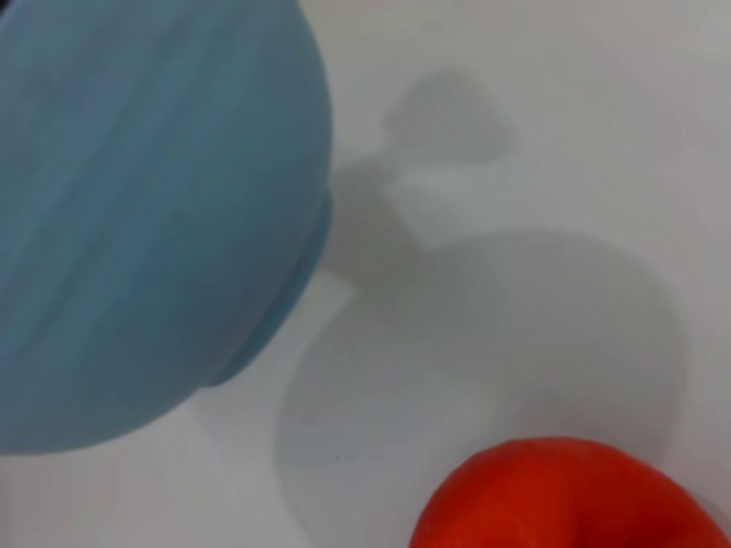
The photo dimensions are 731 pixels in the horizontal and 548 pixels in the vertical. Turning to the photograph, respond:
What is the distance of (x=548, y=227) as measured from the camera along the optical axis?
0.275m

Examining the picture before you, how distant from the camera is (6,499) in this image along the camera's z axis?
0.970ft

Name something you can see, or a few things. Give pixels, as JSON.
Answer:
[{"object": "orange", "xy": [565, 496]}]

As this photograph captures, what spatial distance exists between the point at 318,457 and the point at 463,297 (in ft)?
0.266

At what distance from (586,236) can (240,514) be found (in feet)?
0.531

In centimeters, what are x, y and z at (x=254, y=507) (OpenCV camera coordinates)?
(-4.1, 8.1, 24.2)

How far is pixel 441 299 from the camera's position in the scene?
271mm

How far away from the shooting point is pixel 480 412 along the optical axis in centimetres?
23.1

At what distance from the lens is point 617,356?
0.738 ft

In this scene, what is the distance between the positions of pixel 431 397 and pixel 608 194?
10.8cm

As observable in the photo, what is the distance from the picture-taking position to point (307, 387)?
0.269 meters

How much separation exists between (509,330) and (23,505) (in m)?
0.212

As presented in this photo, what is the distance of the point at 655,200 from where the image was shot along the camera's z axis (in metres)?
0.263

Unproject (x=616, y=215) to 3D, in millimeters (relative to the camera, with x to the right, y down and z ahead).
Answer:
(93, -23, 265)

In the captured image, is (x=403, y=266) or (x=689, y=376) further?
(x=403, y=266)

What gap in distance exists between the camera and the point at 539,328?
0.244 metres
